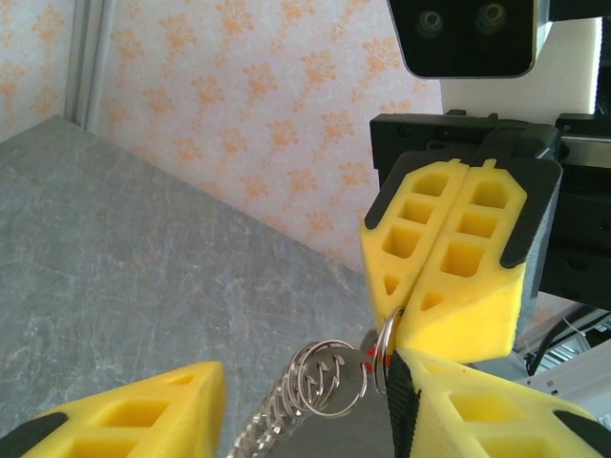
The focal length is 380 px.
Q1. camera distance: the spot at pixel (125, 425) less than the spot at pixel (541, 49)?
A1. yes

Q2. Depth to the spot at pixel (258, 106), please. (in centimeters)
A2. 62.2

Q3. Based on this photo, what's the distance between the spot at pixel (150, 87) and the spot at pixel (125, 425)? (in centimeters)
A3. 66.6

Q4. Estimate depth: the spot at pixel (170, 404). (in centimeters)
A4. 6.8

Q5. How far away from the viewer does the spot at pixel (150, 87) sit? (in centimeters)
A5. 63.4

